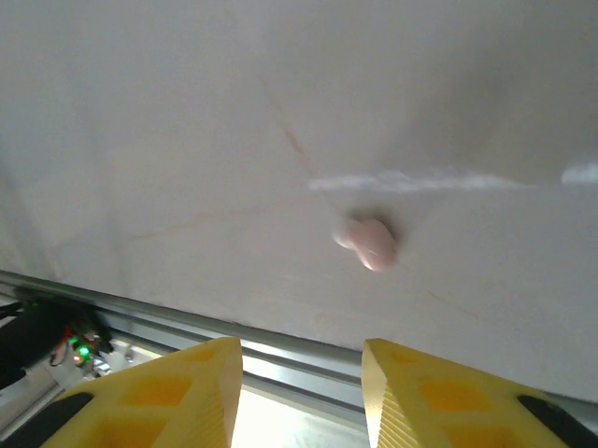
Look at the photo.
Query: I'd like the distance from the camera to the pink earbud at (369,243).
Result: 14.8 centimeters.
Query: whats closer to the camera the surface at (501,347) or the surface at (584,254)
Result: The surface at (584,254).
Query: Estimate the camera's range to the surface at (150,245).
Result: 25.4 centimeters.
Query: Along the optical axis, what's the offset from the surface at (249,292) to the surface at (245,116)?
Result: -6.9 centimeters.
